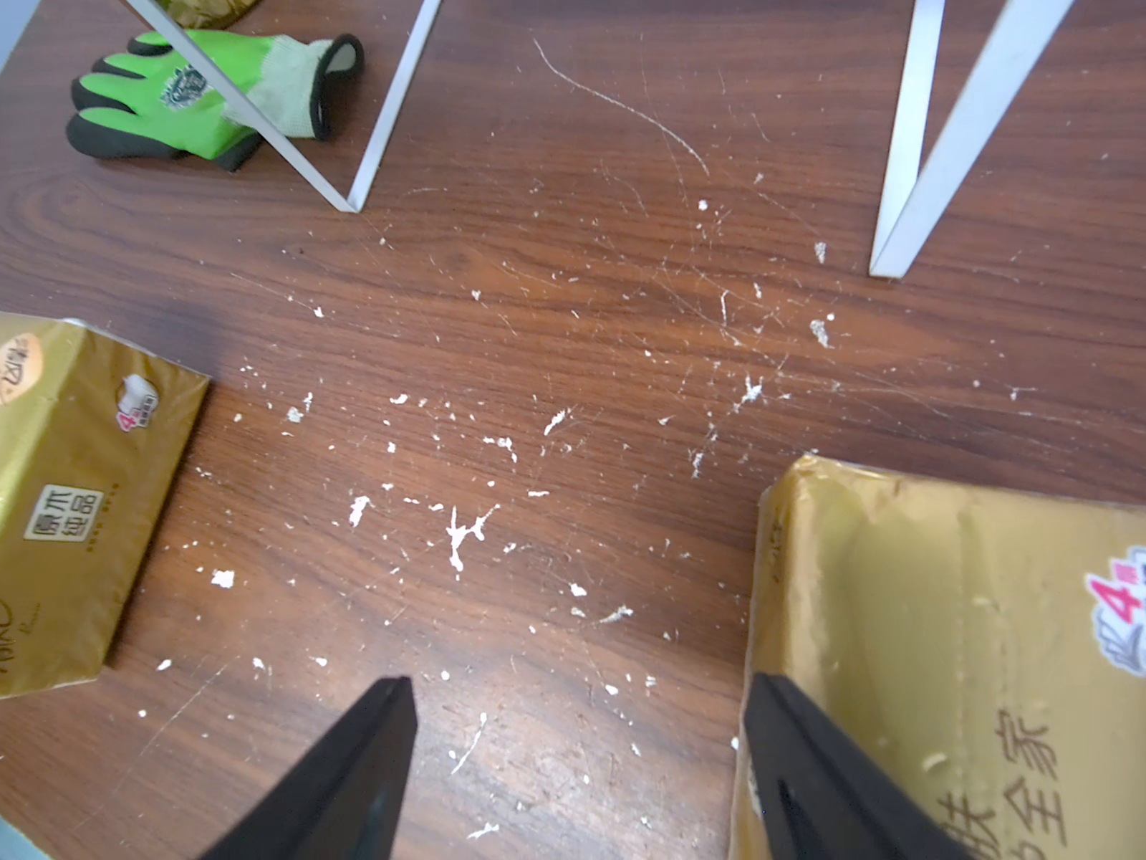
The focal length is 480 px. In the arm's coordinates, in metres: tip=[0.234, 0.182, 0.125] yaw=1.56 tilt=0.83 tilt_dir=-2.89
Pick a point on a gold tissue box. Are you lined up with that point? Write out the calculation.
Gold tissue box: at (1, 545)
Where the gripper would land if lowered vertically: (645, 658)
Gap right in the picture ≈ -0.269 m
Gap up in the picture ≈ 0.039 m
Picture right, in the arm's axes = (cos(yaw), sin(yaw)) = (cos(1.56), sin(1.56)) = (0.011, 1.000)
Picture up, in the arm's axes = (-sin(yaw), cos(yaw)) = (-1.000, 0.011)
Move = gap right · picture right + gap up · picture up = -0.269 · (0.011, 1.000) + 0.039 · (-1.000, 0.011) = (-0.042, -0.269) m
Goal = tip + move = (0.234, 0.182) + (-0.042, -0.269) = (0.192, -0.087) m
Distance to move = √((-0.042)² + (-0.269)²) = 0.272 m
Lined up (within 0.02 m)? 0.272 ≥ 0.02, so no
